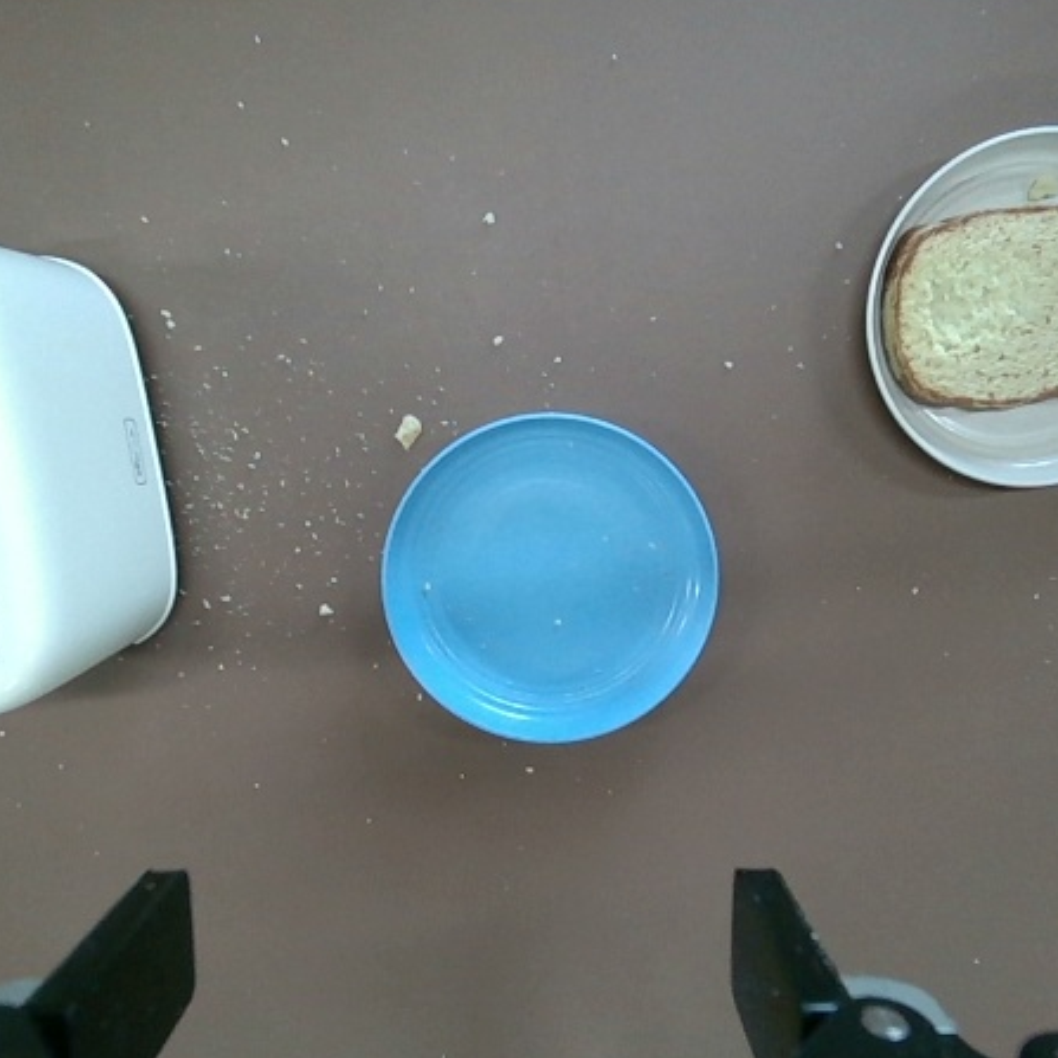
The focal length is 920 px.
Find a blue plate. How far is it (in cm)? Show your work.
Location: (550, 545)
Endpoints: (382, 578), (715, 578)
Size in pixels = 715 - 382 = 333 px
Real size ≈ 19.7 cm
Depth = focal length * real size / size in pixels = 920 * 19.7 / 333 = 54.4 cm
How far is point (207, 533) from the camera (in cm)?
55.9
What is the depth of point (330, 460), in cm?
55.2
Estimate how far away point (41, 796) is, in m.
0.588
